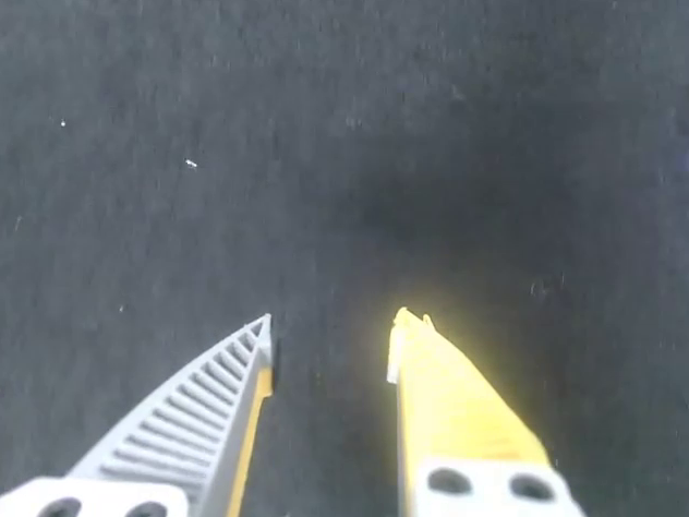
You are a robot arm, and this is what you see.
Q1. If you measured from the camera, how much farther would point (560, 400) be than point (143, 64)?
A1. 2.8 cm

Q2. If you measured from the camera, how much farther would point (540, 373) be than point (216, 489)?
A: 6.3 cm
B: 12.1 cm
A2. B: 12.1 cm

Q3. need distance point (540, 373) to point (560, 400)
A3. 1.4 cm

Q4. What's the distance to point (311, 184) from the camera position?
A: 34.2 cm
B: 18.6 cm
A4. B: 18.6 cm

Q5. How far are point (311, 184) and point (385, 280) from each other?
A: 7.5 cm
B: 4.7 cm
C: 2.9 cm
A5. B: 4.7 cm

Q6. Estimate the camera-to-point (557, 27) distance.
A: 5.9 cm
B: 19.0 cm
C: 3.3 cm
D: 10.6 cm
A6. B: 19.0 cm

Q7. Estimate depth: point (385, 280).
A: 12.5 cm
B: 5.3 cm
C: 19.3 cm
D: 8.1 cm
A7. C: 19.3 cm

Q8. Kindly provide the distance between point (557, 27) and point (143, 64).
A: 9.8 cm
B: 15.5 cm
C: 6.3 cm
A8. B: 15.5 cm

